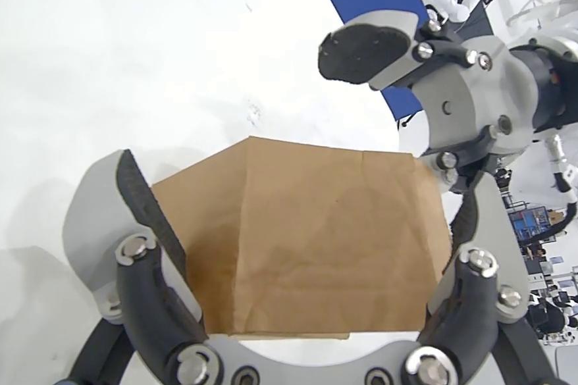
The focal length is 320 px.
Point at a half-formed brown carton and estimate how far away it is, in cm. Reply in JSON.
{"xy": [310, 235], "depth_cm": 12.4}
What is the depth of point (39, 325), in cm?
11.9
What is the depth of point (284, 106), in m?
0.333
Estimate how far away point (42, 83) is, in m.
0.149
